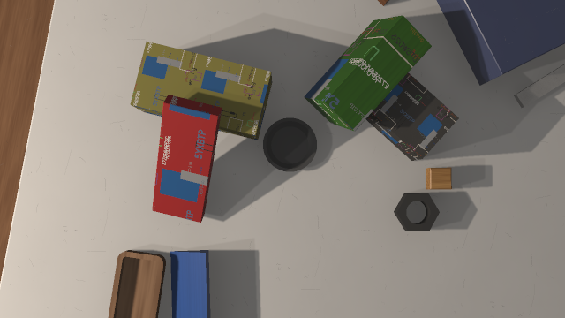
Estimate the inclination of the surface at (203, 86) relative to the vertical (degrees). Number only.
90
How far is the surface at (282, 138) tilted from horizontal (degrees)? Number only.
0
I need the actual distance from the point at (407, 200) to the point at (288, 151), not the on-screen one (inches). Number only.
5
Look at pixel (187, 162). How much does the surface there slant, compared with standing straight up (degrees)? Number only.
53
